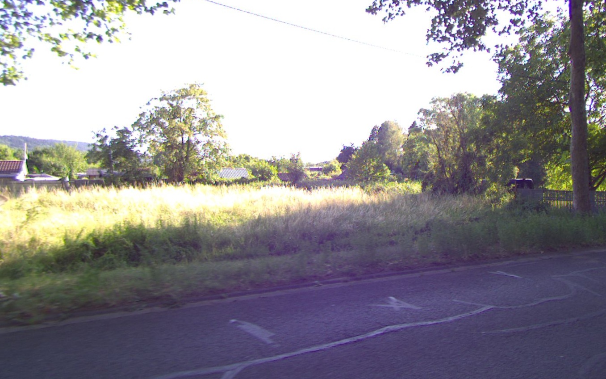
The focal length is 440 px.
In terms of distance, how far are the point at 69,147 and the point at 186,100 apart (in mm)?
22833

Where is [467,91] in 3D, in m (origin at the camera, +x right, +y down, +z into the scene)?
(23.60, -13.46, 61.46)

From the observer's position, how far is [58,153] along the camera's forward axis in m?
57.1

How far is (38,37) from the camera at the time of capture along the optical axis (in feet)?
27.0

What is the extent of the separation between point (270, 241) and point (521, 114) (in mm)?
20737

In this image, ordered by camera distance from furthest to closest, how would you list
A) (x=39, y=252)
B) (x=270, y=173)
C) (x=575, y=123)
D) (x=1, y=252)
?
(x=270, y=173) > (x=1, y=252) > (x=39, y=252) > (x=575, y=123)

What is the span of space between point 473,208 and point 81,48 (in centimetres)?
1728

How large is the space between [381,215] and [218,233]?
8.69 m

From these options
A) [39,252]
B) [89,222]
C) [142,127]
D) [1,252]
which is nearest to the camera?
[39,252]

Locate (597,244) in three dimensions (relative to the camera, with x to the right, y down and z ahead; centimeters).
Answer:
(581, 105, 846)

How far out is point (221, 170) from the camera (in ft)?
179

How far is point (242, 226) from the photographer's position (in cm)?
1474

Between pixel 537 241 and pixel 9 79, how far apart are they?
10208mm

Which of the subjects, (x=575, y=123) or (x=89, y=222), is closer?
(x=575, y=123)

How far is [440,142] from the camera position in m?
32.4

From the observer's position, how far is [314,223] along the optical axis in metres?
16.7

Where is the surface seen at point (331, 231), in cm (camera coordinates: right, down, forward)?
(100, 142, 1546)

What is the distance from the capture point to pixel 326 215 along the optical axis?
55.0ft

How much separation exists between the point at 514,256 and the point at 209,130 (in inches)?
1595

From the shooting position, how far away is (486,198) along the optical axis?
76.3ft

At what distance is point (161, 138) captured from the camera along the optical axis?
4428 cm

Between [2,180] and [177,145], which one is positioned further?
[177,145]

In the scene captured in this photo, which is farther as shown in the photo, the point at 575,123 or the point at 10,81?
the point at 575,123
